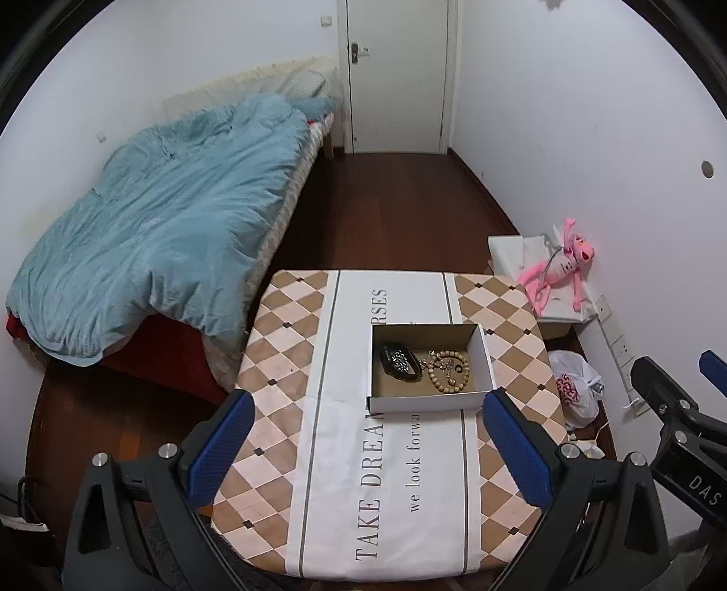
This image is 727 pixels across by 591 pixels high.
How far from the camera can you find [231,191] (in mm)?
646

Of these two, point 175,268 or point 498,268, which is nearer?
point 175,268

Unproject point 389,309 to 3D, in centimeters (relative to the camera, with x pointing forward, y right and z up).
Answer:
(53.9, 5.0, -2.7)

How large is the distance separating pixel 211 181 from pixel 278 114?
80.7 cm

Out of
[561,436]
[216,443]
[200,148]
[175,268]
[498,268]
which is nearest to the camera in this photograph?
[216,443]

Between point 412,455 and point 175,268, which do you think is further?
point 175,268

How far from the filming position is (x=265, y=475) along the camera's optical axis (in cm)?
33.3

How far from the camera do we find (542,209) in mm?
1077

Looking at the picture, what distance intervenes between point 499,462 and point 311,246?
126.8 centimetres

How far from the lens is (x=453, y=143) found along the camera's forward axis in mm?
2174

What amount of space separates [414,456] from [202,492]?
0.364 m

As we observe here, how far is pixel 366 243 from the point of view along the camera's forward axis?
140.6 centimetres

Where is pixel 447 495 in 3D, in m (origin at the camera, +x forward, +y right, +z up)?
(0.309, 0.119, -0.279)

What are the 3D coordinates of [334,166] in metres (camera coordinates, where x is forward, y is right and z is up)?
(2.116, -0.234, 1.051)

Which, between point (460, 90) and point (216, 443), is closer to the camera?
point (216, 443)

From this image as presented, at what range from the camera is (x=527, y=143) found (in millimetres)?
1085

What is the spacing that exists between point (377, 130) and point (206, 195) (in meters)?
1.952

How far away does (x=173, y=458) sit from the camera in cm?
5.9

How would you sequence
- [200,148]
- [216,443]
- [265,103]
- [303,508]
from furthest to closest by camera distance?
[265,103] > [200,148] > [303,508] > [216,443]

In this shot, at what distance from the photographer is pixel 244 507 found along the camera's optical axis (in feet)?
0.966

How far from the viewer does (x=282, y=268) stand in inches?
51.06

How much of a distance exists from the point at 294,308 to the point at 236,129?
138.2 centimetres

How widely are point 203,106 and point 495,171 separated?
2.318m
